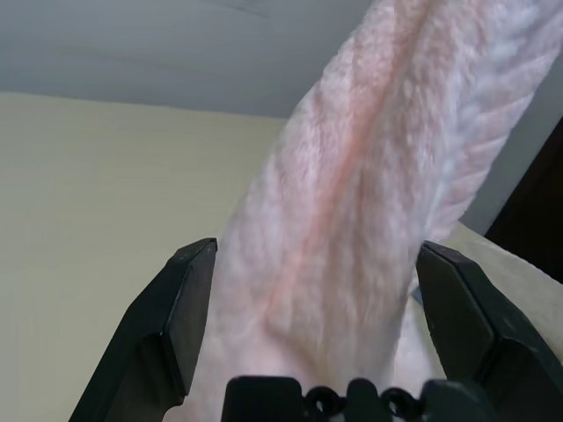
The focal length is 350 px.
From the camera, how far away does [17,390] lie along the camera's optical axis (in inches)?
9.96

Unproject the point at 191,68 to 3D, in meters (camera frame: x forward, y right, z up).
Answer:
(1.188, -0.308, 0.501)

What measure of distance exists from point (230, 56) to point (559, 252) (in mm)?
1760

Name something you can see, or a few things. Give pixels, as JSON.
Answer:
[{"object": "hanging towel", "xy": [352, 219]}]

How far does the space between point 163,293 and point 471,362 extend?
0.076 m

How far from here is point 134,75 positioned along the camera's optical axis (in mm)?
1119

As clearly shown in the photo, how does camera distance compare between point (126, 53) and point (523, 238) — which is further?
point (523, 238)

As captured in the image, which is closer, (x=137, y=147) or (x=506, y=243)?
(x=137, y=147)

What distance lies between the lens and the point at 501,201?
1870 millimetres

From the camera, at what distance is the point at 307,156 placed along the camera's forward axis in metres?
0.139

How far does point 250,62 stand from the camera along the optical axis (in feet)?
4.165

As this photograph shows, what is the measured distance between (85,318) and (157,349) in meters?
0.293

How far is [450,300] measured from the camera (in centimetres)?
9.4

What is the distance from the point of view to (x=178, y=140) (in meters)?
0.748

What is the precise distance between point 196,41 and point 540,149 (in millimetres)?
1695

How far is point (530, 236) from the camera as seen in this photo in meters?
1.776

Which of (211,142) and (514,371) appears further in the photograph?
(211,142)

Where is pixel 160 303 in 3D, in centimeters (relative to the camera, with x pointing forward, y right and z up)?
(8.3, -2.9, -2.2)
